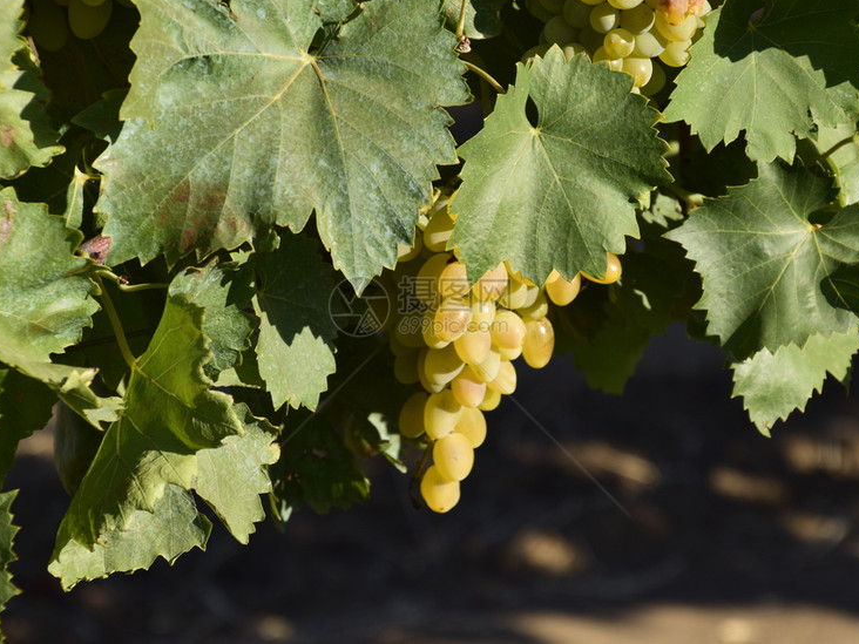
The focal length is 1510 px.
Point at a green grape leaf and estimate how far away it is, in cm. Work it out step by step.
Position in the image: (153, 429)
Opposite edges: (89, 547), (202, 310)
Size in the image = √((202 − 89)² + (547 − 310)²) = 263 px
True size ≈ 9.5 cm
Depth = focal length × true size / size in the image = 1510 × 9.5 / 263 = 54.5 cm
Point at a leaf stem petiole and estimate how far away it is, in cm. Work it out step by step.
Position in the image: (116, 326)
Opposite edges: (100, 280), (133, 370)
Size in the image = √((133 − 100)² + (370 − 280)²) = 96 px
True size ≈ 3.6 cm
Depth = focal length × true size / size in the image = 1510 × 3.6 / 96 = 56.6 cm
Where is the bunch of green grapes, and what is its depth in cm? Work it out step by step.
Position in the image: (465, 347)
Opposite edges: (432, 509), (448, 197)
Size in the image = √((448 − 432)² + (509 − 197)²) = 312 px
True size ≈ 14.1 cm
Depth = focal length × true size / size in the image = 1510 × 14.1 / 312 = 68.2 cm
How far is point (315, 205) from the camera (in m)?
0.552
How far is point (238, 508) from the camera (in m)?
0.583
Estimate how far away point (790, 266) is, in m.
0.657
